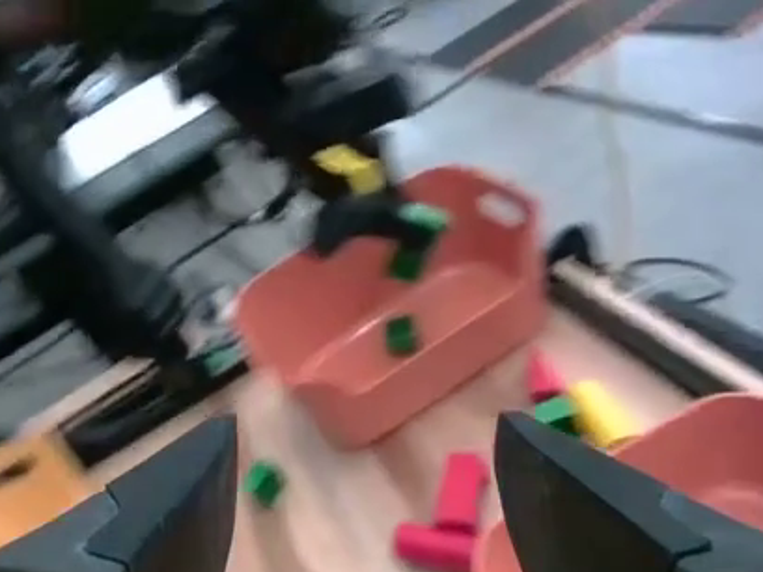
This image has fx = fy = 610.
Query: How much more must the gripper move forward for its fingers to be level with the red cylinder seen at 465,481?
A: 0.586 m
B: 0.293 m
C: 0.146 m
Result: B
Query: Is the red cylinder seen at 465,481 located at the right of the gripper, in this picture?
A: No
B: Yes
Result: B
